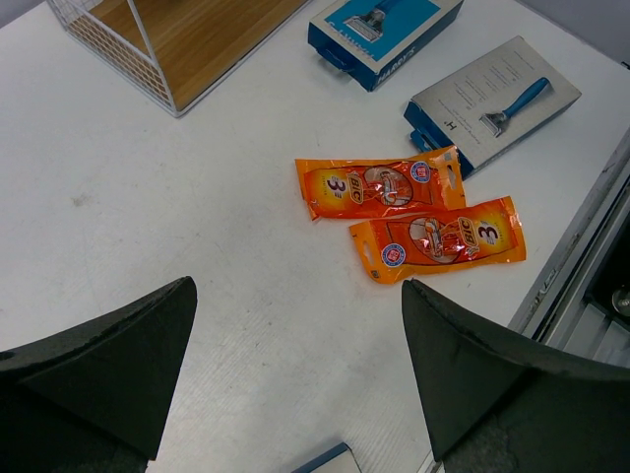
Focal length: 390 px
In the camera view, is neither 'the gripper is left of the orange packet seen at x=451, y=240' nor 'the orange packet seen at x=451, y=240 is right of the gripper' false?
Yes.
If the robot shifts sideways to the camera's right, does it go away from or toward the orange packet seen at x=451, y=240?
Toward.
